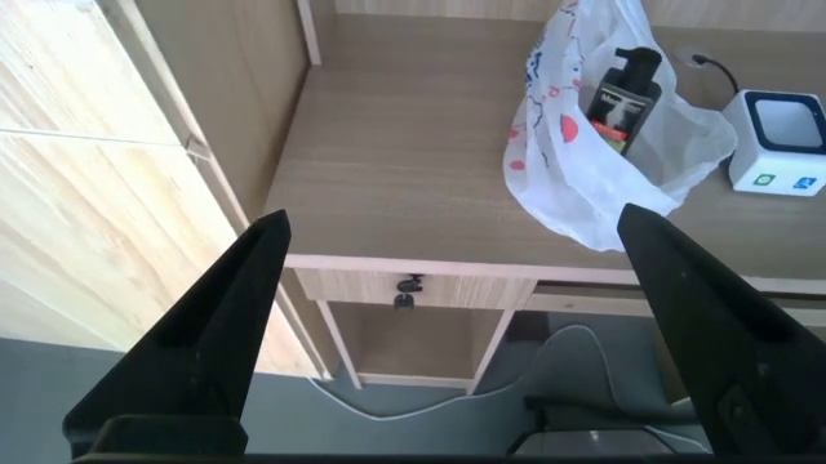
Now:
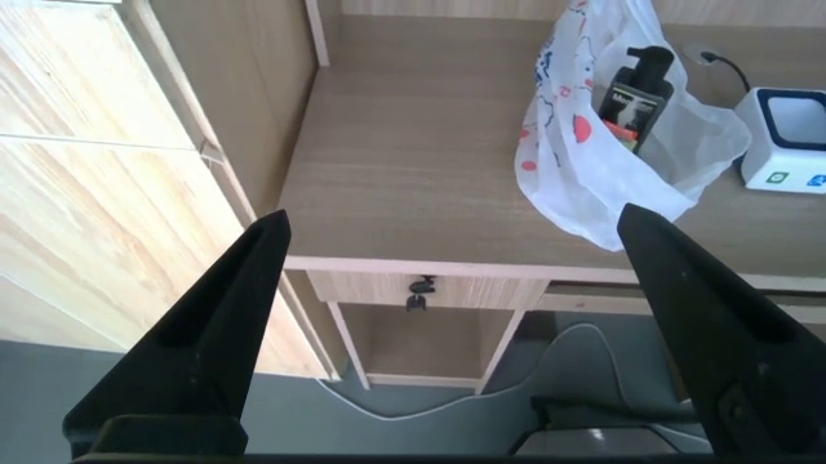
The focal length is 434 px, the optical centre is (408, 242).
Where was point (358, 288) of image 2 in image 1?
[346, 286]
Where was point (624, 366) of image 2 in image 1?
[615, 368]
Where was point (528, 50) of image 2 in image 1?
[519, 51]
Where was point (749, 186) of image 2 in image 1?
[736, 188]
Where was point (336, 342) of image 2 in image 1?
[327, 341]
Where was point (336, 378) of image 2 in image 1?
[327, 377]
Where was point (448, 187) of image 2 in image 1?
[437, 186]
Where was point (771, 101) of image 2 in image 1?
[758, 103]
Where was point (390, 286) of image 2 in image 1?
[378, 285]
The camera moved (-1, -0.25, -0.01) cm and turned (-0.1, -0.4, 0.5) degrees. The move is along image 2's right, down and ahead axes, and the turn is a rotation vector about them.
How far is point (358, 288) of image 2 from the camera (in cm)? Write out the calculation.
In image 1: (346, 286)
Lens distortion: small
Corrected for the turn = (346, 286) rotated by (0.1, 0.4, -0.5) degrees = (349, 286)
Parallax in x = 349 − 358 = -9 px, too small to triangulate
Depth by eye ≈ 52.3 cm
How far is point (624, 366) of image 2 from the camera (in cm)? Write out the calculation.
In image 1: (615, 368)
Lens distortion: small
Corrected for the turn = (615, 368) rotated by (0.1, 0.4, -0.5) degrees = (620, 366)
Parallax in x = 620 − 624 = -4 px, too small to triangulate
Depth by eye ≈ 106.5 cm
